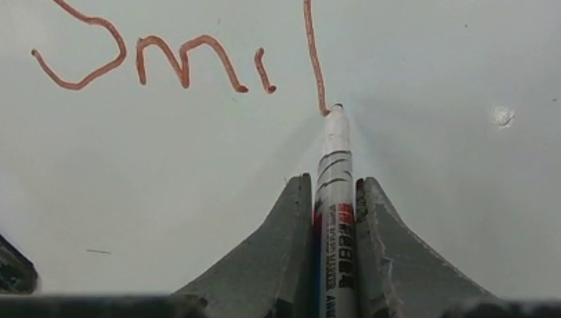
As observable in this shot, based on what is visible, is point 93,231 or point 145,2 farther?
point 93,231

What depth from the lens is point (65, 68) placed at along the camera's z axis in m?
0.24

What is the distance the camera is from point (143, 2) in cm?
22.1

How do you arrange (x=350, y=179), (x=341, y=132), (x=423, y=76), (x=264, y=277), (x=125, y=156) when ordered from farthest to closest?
(x=125, y=156) → (x=423, y=76) → (x=341, y=132) → (x=350, y=179) → (x=264, y=277)

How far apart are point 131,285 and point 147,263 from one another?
1.5 centimetres

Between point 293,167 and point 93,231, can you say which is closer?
point 293,167

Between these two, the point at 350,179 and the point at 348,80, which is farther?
the point at 348,80

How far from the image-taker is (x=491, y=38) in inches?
7.64

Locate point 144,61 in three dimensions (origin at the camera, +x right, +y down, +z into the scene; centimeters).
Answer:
(-5.1, -3.7, 23.0)

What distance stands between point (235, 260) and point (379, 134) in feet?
0.44

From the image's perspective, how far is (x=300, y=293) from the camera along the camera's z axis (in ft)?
0.32

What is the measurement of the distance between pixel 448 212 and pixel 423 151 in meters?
0.03

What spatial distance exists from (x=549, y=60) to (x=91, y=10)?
166 millimetres

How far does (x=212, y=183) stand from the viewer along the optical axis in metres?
0.24

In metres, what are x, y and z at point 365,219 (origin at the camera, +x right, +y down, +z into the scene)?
(0.016, 0.011, 0.114)

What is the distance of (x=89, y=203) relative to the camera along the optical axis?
26.3cm

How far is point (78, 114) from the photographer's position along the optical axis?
0.25 m

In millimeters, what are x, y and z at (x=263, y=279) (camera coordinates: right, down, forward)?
(-2, 17, 85)

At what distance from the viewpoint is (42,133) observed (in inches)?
10.02

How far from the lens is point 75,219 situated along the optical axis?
0.880ft

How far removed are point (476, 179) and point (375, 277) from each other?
0.457ft

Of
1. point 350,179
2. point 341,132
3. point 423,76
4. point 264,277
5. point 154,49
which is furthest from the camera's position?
point 154,49
